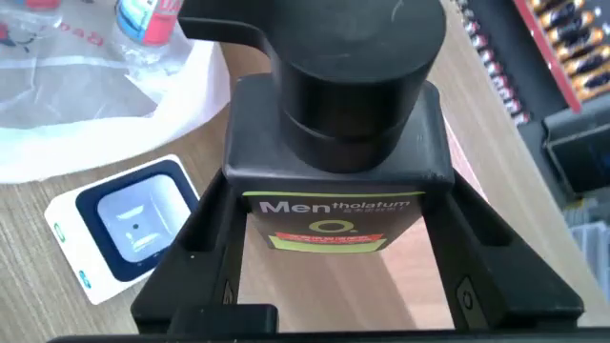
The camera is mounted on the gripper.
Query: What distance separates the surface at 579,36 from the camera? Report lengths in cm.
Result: 132.9 cm
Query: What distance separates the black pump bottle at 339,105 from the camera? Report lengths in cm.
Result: 5.7 cm
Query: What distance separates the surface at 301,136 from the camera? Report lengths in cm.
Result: 7.3 cm
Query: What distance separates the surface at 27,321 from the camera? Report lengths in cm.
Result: 23.0 cm
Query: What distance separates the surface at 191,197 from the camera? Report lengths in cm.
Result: 28.2 cm
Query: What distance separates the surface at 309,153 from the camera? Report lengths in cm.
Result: 7.9 cm
